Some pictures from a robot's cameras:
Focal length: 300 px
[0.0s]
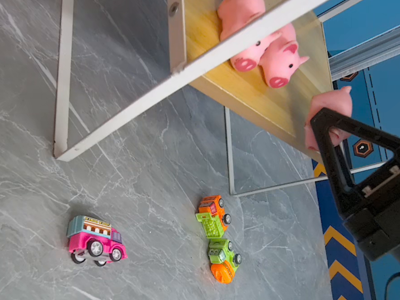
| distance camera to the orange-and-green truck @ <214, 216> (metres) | 0.389 |
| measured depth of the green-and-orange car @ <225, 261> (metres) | 0.383 |
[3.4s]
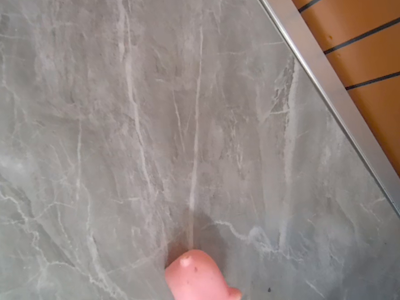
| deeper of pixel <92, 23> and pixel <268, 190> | pixel <268, 190> |
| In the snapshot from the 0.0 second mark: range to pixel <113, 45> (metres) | 0.359 |
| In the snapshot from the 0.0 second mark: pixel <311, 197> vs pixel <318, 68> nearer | pixel <318, 68> |
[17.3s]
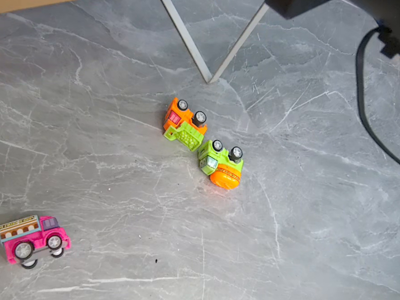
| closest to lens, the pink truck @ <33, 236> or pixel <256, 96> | pink truck @ <33, 236> |
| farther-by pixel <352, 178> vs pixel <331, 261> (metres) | 0.069 |
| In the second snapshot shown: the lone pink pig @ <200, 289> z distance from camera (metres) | 0.151 |
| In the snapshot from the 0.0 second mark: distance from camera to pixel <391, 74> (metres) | 0.815 |
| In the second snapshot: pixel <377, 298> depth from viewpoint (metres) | 0.253 |
